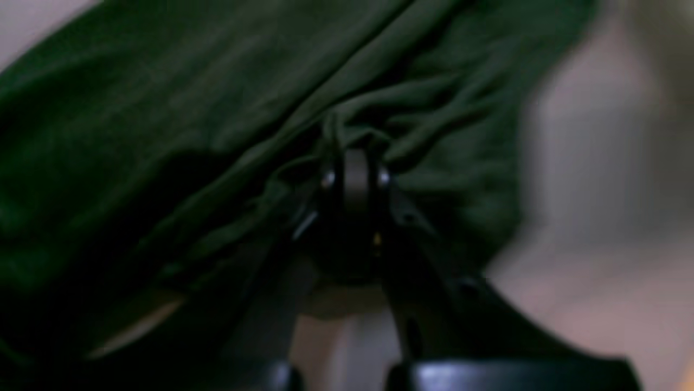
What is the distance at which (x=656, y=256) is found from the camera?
0.164 metres

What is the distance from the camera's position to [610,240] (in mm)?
163

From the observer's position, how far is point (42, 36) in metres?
0.160

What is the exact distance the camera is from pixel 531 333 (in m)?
0.053

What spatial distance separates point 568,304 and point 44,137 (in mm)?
284

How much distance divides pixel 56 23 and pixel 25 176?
0.094 meters

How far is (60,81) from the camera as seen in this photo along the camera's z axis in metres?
0.148

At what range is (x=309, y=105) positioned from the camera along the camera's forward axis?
0.150m

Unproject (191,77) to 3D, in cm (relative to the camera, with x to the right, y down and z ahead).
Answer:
(-8.6, -6.5, 15.6)

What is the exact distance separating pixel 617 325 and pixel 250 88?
237mm

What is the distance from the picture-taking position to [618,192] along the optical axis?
0.545ft

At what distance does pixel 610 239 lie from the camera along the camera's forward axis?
16.3 centimetres

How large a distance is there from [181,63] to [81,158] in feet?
0.224

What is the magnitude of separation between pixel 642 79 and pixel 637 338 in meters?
0.151

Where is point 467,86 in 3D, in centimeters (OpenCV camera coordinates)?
(6.2, -6.1, 15.8)

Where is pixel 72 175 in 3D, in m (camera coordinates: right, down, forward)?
(-0.135, -0.011, 0.140)

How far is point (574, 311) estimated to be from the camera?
0.158 metres

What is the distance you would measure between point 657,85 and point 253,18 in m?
0.242
